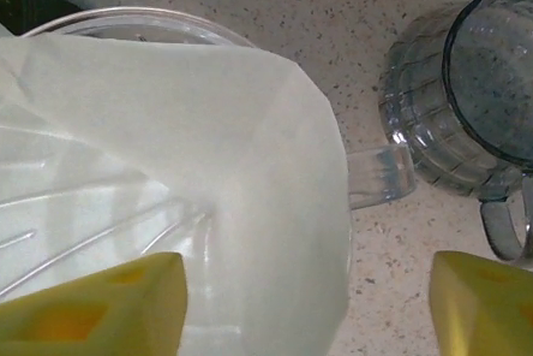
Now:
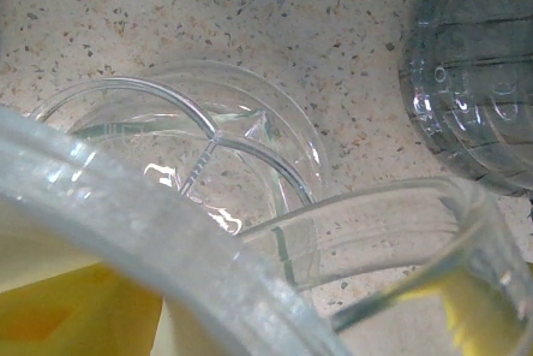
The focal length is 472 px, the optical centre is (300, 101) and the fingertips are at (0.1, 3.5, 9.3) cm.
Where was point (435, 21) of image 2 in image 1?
[401, 64]
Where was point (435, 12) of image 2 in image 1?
[401, 59]
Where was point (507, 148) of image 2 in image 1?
[445, 145]
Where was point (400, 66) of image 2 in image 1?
[380, 100]
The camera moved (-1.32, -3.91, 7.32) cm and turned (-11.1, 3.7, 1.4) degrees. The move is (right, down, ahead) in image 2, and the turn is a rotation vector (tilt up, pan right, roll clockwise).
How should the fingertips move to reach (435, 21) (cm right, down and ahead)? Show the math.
Match in image 1: (401, 64)
Lens distortion: small
Corrected for the turn = (401, 64) rotated by (11.1, -3.7, -1.4) degrees = (370, -32)
Shift in x = 370 − 435 = -65 px
Pixels from centre = 370 − 300 = 70 px
Depth = (focal length × move right − pixels from centre × move ahead) / shift = (472 × (-1.32) − 70 × 7.32) / (-65) = (-623.04 − 512.4) / (-65) = -1135.44 / (-65) = 17.5 cm
Right of the camera = (x − centre x) × depth / focal length = (435 − 300) × 17.5 / 472 = 5.0 cm
Down from the camera = (y − centre y) × depth / focal length = (21 − 101) × 17.5 / 472 = -3.0 cm
Offset = (right, down, depth) − fingertips = (5.0, -3.0, 17.5) − (0.1, 3.5, 9.3) = (4.9, -6.5, 8.2) cm
Is that point where the fingertips would close? no
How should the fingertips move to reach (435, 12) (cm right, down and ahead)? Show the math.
Match in image 1: (401, 59)
Lens distortion: small
Corrected for the turn = (401, 59) rotated by (11.1, -3.7, -1.4) degrees = (370, -37)
Shift in x = 370 − 435 = -65 px
Pixels from centre = 370 − 300 = 70 px
Depth = (focal length × move right − pixels from centre × move ahead) / shift = (472 × (-1.32) − 70 × 7.32) / (-65) = (-623.04 − 512.4) / (-65) = -1135.44 / (-65) = 17.5 cm
Right of the camera = (x − centre x) × depth / focal length = (435 − 300) × 17.5 / 472 = 5.0 cm
Down from the camera = (y − centre y) × depth / focal length = (12 − 101) × 17.5 / 472 = -3.3 cm
Offset = (right, down, depth) − fingertips = (5.0, -3.3, 17.5) − (0.1, 3.5, 9.3) = (4.9, -6.8, 8.2) cm
Is that point where the fingertips would close? no
